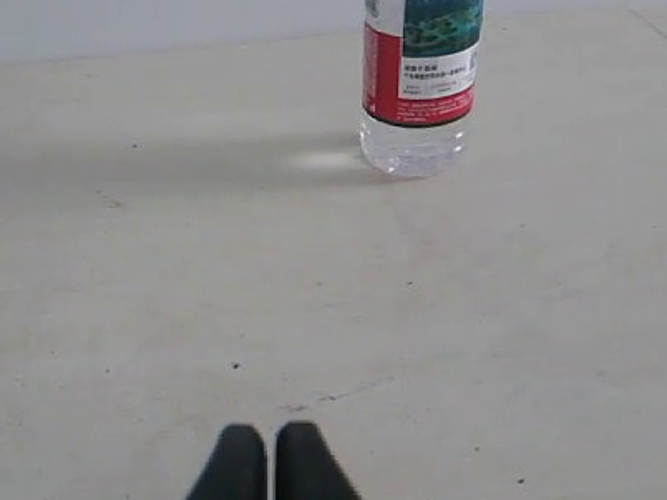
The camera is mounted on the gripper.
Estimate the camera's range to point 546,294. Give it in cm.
40.6
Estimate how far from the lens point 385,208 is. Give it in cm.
46.6
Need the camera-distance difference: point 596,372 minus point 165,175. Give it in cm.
-13.3
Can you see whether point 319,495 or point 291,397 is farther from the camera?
point 291,397
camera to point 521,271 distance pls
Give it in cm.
42.1
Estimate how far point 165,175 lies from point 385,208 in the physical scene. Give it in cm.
13.9
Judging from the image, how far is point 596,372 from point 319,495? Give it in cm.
29.6
